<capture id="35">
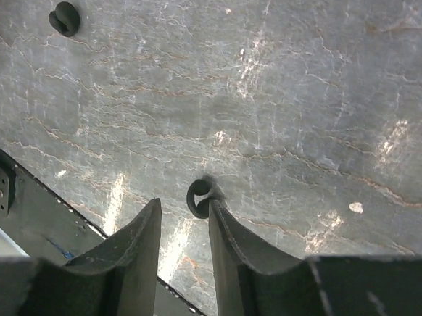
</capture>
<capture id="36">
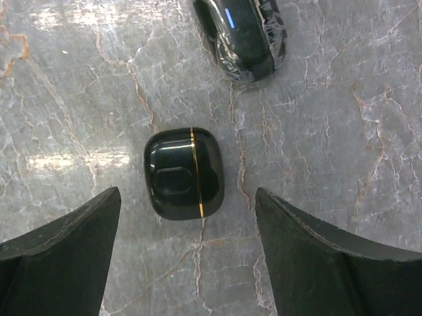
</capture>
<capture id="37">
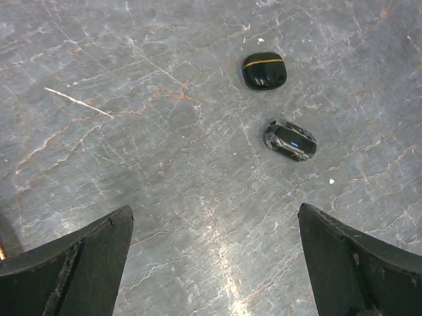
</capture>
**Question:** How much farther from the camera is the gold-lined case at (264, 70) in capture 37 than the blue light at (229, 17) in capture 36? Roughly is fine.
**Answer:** 20cm

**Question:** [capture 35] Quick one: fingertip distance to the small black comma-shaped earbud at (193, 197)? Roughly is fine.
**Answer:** Roughly 6cm

